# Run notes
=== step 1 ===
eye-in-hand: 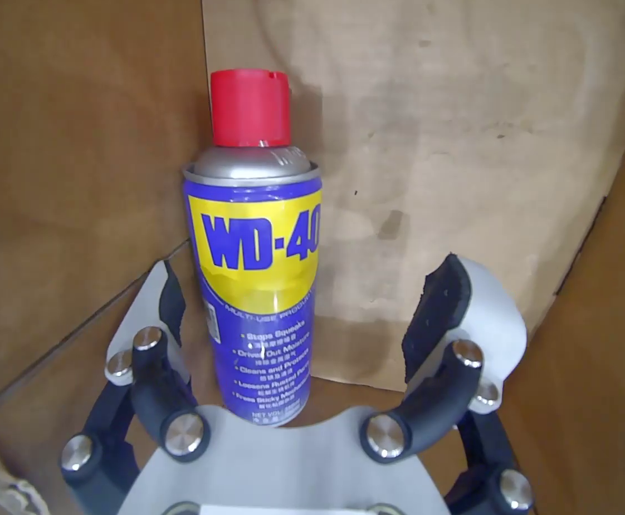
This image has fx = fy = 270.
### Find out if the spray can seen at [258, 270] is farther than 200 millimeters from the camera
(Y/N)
N

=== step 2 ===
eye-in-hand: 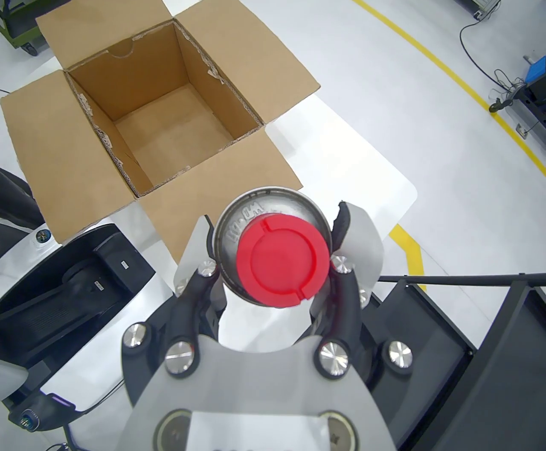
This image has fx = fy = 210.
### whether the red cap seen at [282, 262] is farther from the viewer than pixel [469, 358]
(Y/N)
N

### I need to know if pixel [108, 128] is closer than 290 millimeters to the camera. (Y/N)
N

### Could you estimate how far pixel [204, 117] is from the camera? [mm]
506

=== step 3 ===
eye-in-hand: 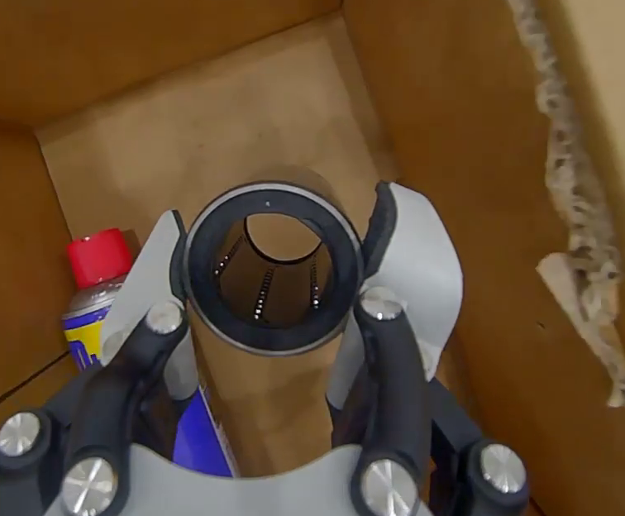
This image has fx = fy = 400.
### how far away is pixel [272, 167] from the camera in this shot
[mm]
242

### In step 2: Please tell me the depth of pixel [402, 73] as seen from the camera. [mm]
1493

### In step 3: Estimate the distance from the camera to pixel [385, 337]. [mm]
80

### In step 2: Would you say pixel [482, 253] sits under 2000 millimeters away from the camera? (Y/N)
Y

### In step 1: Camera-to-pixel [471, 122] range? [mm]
129

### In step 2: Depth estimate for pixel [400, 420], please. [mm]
580

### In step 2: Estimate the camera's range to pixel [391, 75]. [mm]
1470

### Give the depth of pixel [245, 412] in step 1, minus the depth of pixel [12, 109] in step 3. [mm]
-47

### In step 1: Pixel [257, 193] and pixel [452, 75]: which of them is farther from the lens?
pixel [452, 75]

